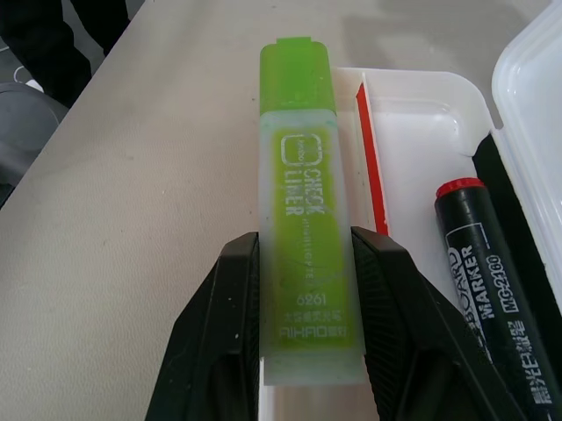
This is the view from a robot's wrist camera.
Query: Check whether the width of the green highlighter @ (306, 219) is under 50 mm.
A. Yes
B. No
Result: A
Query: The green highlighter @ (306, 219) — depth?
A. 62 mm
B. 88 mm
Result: B
